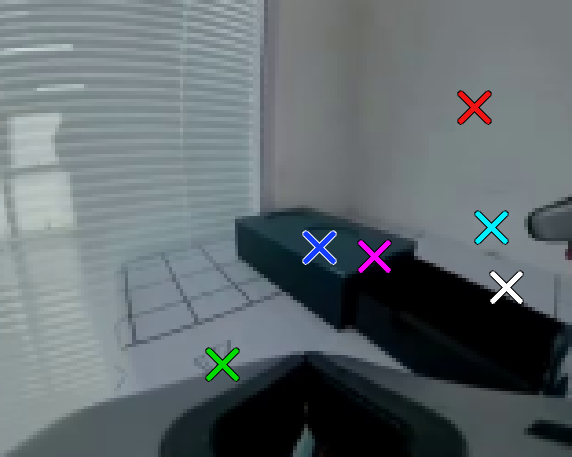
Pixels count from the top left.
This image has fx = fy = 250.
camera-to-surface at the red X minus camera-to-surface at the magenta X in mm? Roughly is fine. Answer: 137 mm
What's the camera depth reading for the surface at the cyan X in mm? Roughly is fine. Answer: 415 mm
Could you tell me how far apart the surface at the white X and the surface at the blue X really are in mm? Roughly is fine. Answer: 307 mm
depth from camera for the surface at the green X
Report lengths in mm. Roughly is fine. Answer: 202 mm
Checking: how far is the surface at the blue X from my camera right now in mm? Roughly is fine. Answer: 293 mm
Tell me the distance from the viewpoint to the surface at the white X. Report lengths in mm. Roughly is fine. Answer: 304 mm
